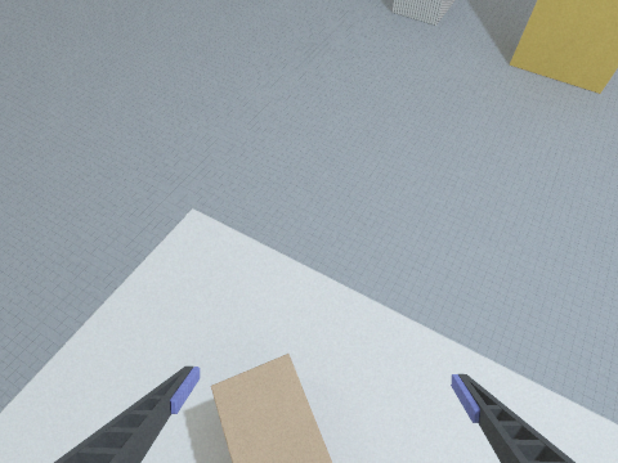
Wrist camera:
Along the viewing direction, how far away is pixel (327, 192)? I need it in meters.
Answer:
Roughly 1.295 m.
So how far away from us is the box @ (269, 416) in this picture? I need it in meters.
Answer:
Roughly 0.306 m.
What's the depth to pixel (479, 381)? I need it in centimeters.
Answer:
Roughly 37.7 cm.
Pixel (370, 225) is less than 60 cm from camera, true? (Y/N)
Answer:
N.
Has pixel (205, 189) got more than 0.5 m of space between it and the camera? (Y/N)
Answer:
Y.
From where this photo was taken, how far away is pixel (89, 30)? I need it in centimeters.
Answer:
Roughly 179.4 cm.
